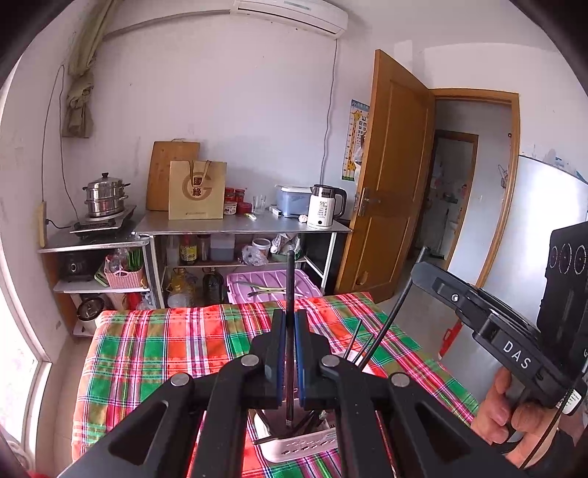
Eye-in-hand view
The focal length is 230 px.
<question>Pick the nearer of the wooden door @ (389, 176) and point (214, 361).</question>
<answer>point (214, 361)</answer>
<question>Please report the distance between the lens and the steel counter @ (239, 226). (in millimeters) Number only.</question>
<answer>1151</answer>
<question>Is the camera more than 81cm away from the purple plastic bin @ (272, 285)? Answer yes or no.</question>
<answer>yes</answer>
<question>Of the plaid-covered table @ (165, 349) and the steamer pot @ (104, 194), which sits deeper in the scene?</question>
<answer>steamer pot</answer>
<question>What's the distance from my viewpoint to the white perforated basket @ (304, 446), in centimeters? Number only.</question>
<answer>22.8</answer>
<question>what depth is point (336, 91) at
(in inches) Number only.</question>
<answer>53.6</answer>
